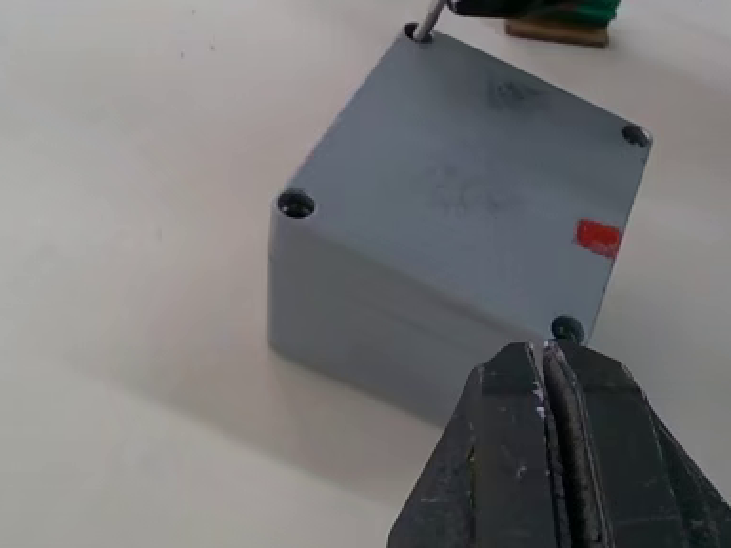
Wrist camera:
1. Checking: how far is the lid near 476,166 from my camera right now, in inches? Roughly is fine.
7
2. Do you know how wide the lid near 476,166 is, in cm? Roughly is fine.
7
